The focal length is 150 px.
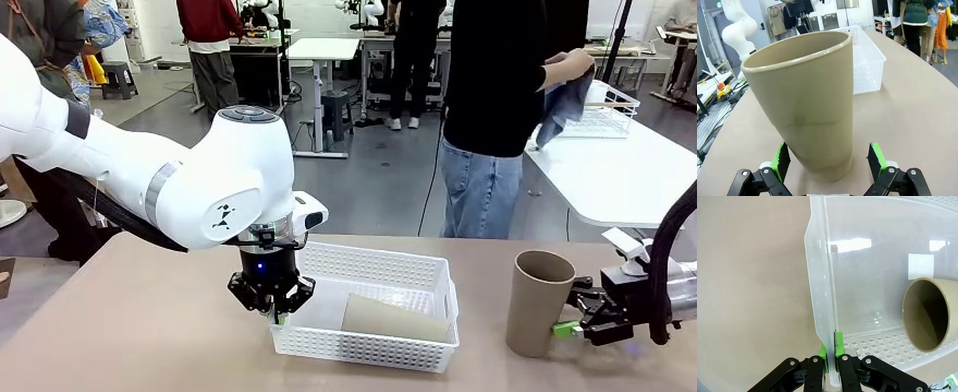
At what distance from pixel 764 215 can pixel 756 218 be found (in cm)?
1.2

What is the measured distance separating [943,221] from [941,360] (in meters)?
0.28

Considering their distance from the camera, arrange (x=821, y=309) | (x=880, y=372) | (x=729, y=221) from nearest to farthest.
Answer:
(x=880, y=372)
(x=821, y=309)
(x=729, y=221)

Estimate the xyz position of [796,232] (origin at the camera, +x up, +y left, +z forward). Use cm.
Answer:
(8.3, 4.1, 18.0)

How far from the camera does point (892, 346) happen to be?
17.6 cm

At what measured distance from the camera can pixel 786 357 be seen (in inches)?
9.09

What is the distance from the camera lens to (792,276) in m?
0.20

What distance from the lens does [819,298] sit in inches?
4.04

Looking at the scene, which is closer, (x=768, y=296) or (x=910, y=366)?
(x=910, y=366)

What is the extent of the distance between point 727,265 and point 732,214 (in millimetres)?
81

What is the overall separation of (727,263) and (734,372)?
0.772 ft

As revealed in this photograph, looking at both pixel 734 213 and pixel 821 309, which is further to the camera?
pixel 734 213

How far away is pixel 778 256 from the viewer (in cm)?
18.8

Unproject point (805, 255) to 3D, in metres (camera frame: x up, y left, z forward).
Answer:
(0.053, 0.029, 0.188)

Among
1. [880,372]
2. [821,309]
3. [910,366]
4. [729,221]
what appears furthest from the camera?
[729,221]

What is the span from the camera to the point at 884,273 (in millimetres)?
187

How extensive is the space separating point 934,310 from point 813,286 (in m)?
0.20

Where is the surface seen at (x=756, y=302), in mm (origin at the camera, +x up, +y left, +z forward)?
(-10, 107, 207)

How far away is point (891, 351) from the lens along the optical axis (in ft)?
0.55

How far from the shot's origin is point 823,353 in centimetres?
10.9

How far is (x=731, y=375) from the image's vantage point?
0.849 feet

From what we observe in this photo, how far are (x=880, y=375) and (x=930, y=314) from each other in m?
0.16

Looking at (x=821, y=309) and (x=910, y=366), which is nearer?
(x=821, y=309)
